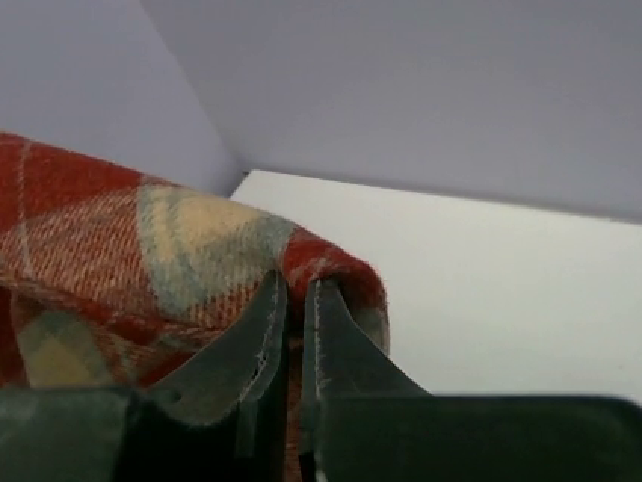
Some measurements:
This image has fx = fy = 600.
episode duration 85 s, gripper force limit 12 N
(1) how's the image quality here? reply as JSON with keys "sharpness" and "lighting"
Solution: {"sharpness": "soft, slightly blurry", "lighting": "dim"}
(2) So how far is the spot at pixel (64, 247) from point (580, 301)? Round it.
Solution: 62 cm
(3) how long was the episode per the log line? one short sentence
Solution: The episode lasted 85 s.
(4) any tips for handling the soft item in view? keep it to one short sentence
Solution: Pinch a fold of the fabric firmly and move it slowly so it doesn't slip or snag.
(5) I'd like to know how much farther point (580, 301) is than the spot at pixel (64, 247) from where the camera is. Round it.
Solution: 50 cm
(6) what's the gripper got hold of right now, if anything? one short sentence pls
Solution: It's gripping a piece of red and cream checked fabric.
